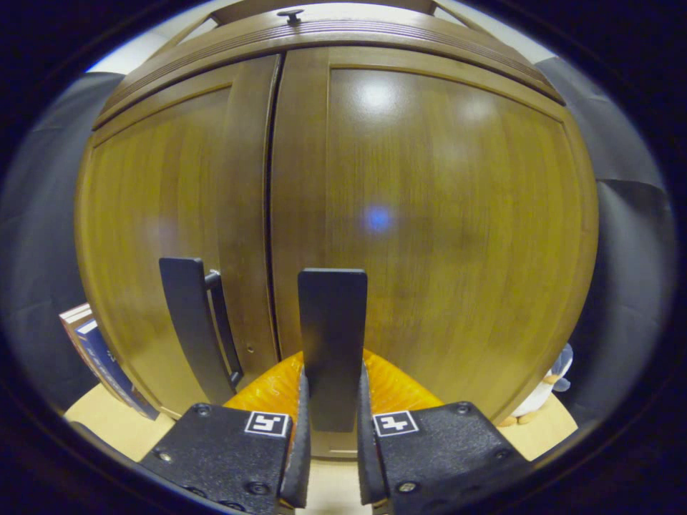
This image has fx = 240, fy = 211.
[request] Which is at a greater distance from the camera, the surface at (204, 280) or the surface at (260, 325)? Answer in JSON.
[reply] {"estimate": "surface at (260, 325)"}
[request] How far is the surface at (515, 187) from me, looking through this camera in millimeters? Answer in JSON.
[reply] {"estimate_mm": 114}
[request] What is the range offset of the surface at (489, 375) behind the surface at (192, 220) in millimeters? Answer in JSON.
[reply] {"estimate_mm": 26}
